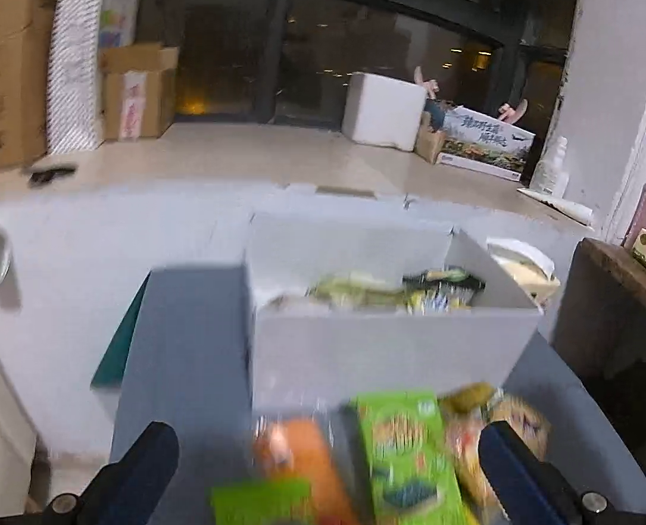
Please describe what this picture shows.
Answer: A gripper reaches over a grey table with colourful packets and an open white box on it, in front of a window ledge holding boxes and other items.
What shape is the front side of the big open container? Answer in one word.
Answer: Rectangular
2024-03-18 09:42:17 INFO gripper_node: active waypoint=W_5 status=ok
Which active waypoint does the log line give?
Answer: Waypoint W_5
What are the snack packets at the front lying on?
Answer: They are lying on a grey tabletop.
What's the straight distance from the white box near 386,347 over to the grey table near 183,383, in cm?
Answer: approx. 20.0cm
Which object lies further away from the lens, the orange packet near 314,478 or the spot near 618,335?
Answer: the spot near 618,335
